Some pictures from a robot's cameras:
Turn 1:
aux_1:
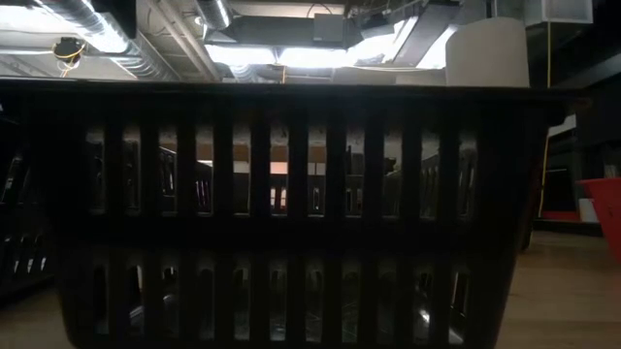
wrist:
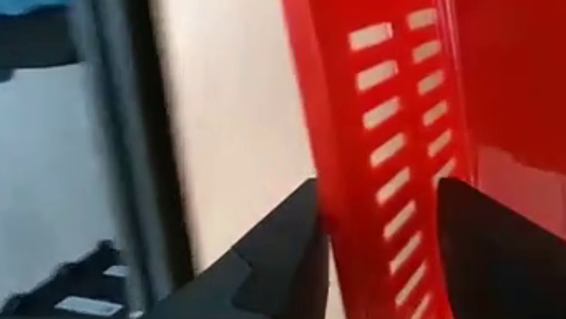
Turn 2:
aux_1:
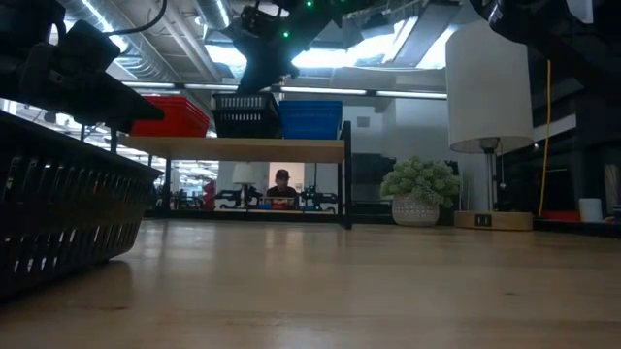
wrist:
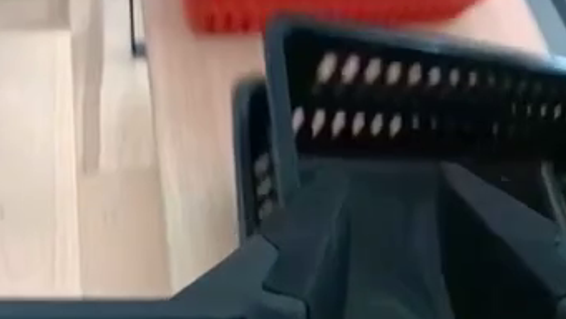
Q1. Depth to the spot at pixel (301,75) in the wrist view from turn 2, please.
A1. Looks like 0.181 m.

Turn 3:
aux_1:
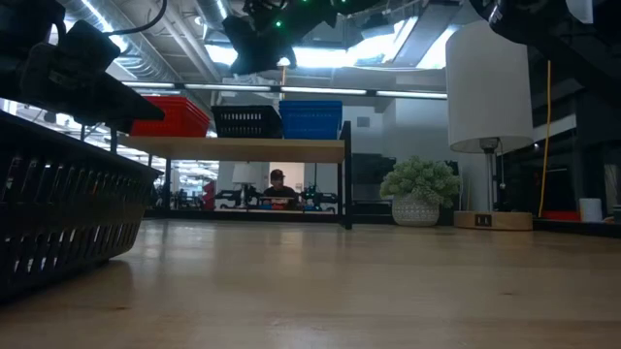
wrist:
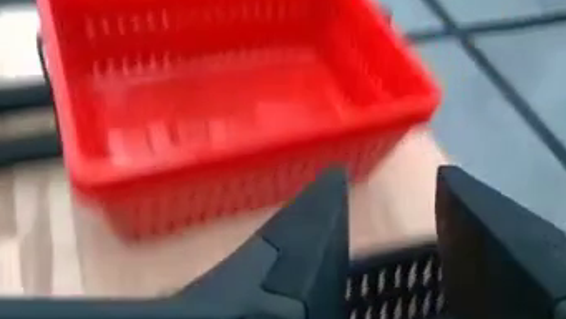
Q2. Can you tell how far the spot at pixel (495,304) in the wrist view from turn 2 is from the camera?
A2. About 0.075 m from the camera.

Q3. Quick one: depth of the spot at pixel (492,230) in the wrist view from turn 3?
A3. I'd estimate 0.077 m.

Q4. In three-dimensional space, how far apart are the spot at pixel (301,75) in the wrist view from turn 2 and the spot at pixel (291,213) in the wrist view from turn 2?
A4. It comes to 0.103 m.

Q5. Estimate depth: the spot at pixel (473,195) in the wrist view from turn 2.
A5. The camera is 0.090 m from the spot at pixel (473,195) in the wrist view from turn 2.

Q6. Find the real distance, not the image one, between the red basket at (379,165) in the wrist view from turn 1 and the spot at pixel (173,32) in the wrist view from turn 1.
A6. Best guess: 0.092 m.

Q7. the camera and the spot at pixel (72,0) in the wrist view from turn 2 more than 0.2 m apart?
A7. Yes

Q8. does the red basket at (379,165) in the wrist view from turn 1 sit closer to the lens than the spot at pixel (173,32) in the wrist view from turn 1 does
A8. Yes

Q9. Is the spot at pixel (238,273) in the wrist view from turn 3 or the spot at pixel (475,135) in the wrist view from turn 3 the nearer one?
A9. The spot at pixel (238,273) in the wrist view from turn 3.

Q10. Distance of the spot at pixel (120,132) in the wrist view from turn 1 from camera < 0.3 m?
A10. Yes

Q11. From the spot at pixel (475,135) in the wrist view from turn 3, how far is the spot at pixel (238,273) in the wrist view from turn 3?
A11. Looks like 1.514 m.

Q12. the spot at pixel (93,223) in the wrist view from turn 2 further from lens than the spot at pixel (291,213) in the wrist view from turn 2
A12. Yes

